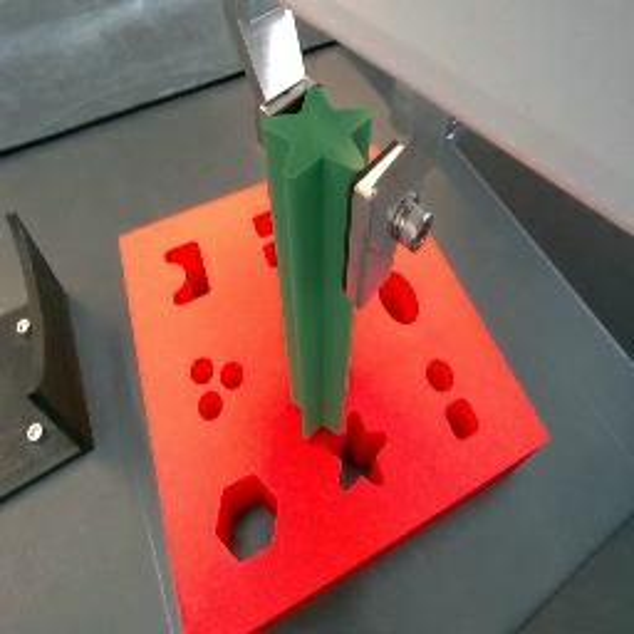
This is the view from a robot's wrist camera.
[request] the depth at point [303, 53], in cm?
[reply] ~50.2cm
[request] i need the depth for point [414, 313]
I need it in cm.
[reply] ~28.5cm
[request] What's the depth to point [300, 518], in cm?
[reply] ~21.7cm
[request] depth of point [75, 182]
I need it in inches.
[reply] ~15.5in
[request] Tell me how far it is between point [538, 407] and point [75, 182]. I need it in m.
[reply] ~0.459m
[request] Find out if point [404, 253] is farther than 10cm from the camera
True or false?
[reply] true
